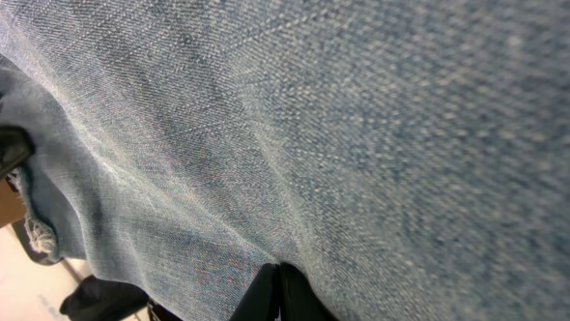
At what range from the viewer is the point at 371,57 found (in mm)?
53

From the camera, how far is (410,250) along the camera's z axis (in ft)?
0.204

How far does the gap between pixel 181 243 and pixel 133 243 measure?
1.37 inches

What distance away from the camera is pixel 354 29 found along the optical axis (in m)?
0.052

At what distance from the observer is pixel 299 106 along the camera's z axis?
0.064 meters

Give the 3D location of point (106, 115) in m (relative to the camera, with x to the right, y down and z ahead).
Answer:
(-0.063, -0.016, 0.110)

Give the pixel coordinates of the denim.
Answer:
(361, 116)

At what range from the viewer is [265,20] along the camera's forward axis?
0.198ft

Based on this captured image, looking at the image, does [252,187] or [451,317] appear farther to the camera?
[252,187]

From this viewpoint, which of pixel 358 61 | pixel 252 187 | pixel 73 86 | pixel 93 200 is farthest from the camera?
pixel 93 200

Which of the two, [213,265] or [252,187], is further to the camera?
[213,265]

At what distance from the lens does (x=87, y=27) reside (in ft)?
0.300

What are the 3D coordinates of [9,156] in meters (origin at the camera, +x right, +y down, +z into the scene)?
(-0.150, -0.002, 0.166)

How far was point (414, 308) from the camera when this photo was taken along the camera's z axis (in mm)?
65

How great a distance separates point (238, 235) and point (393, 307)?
5.2 centimetres

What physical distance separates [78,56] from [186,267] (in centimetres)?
8.5

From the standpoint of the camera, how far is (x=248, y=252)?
10.3 cm

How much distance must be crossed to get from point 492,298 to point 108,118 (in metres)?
0.120
